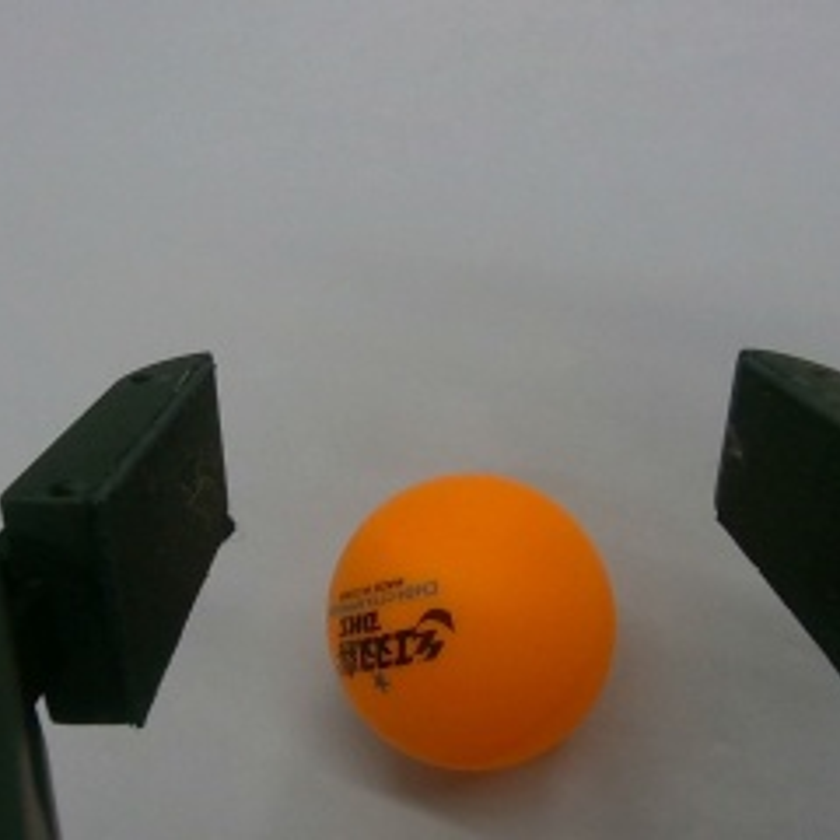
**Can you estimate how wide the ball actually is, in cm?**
I'd put it at 3.7 cm.

